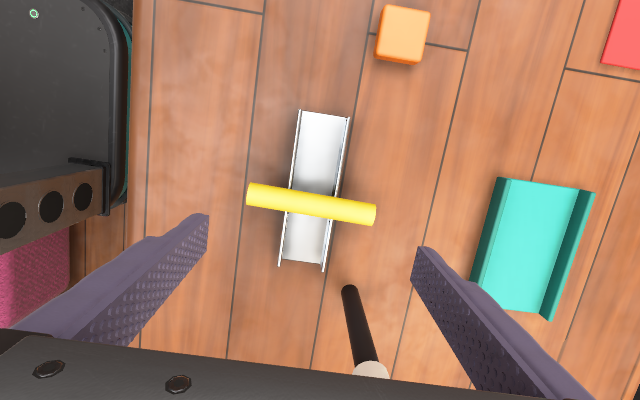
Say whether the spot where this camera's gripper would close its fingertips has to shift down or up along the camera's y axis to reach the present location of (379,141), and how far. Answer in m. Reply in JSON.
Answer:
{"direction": "up", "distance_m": 0.090}

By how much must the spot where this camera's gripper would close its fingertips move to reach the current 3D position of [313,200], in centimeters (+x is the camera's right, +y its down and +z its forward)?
(-0.1, -3.0, 9.9)

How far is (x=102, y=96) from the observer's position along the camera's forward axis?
80.0 cm

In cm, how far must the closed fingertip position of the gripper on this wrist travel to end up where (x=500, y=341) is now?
11.4

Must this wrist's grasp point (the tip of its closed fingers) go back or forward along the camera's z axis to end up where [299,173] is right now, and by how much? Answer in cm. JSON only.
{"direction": "forward", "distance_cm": 13.4}

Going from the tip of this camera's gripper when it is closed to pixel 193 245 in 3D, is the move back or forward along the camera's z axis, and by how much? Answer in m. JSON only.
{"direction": "back", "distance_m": 0.032}

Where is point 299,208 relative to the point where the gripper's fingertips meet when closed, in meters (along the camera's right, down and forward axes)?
(-0.014, -0.022, 0.099)

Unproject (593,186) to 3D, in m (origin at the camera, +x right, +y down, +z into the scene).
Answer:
(0.296, -0.015, 0.357)

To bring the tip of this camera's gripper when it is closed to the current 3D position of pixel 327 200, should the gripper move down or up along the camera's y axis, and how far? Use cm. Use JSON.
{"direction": "up", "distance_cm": 3.0}

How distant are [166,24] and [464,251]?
38.2cm

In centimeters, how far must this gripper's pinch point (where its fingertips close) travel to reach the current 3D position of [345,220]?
11.1

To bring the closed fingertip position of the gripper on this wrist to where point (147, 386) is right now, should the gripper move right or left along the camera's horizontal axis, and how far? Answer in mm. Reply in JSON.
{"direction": "left", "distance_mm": 28}

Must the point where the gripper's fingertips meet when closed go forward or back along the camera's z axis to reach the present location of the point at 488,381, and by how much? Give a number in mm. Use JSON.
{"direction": "back", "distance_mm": 89}

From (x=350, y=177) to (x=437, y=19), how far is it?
0.172 metres

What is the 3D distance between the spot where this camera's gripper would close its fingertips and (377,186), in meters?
0.164

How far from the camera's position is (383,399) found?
6.8 cm

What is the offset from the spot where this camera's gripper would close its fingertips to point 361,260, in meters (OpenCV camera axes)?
(0.051, 0.037, 0.162)

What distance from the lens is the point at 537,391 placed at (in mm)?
96

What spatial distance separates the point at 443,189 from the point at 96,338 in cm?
32.8

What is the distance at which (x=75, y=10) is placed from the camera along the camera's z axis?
757mm
